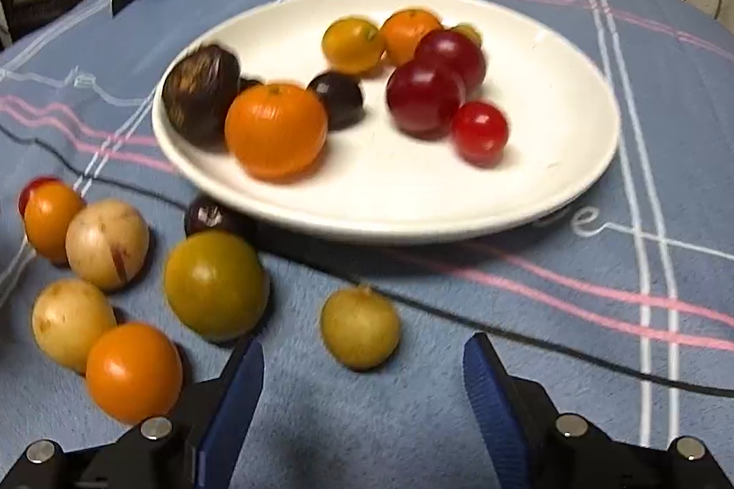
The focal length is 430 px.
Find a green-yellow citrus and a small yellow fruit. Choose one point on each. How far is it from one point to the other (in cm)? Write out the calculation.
Green-yellow citrus: pixel (215, 284), depth ~ 13.5 cm
Small yellow fruit: pixel (360, 327), depth ~ 13.2 cm
Difference across the image ~ 5.0 cm
Depth difference = 13.5 - 13.2 = 0.3 cm
Straight-line distance = sqrt(difference across the image**2 + depth difference**2) = sqrt(5.0**2 + 0.3**2) = 5.0 cm
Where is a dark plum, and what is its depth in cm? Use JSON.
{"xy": [207, 218], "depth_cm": 16.4}
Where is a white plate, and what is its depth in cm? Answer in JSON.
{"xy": [552, 169], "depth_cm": 19.1}
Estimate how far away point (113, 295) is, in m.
0.17
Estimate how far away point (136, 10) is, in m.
0.41
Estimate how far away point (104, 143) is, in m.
0.24
